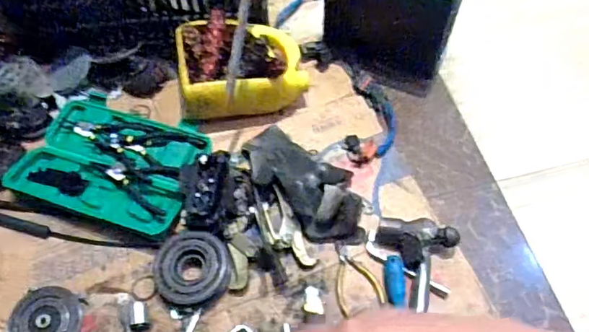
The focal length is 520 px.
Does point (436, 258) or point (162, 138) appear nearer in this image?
point (436, 258)

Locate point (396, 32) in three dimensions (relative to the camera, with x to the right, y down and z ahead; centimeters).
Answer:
(18.8, -24.6, 95.5)

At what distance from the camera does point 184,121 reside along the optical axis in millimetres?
916

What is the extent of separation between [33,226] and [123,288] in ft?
0.670

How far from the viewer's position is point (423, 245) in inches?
30.42

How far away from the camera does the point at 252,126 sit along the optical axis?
934 millimetres

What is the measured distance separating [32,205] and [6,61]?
32.3 cm

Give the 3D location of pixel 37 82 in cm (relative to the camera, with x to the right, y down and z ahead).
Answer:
(-48.5, -15.7, 97.7)

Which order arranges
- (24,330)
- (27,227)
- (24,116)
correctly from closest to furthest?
1. (24,330)
2. (27,227)
3. (24,116)

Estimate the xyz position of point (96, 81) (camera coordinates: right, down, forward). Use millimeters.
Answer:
(-385, -165, 1009)

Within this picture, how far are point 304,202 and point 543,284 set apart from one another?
0.386 m

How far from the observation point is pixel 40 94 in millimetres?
979

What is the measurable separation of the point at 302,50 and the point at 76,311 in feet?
1.980

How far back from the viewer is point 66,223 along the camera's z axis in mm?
854

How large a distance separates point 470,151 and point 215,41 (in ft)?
1.612

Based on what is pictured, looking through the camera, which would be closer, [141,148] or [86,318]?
[86,318]

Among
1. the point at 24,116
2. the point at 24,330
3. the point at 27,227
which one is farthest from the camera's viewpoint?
the point at 24,116

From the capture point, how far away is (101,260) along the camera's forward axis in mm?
825

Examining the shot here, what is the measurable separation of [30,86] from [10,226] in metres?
0.267

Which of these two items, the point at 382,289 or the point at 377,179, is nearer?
the point at 382,289

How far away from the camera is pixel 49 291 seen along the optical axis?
31.32 inches

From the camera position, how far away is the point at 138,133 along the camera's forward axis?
926 mm

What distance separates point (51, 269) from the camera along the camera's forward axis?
2.685 feet
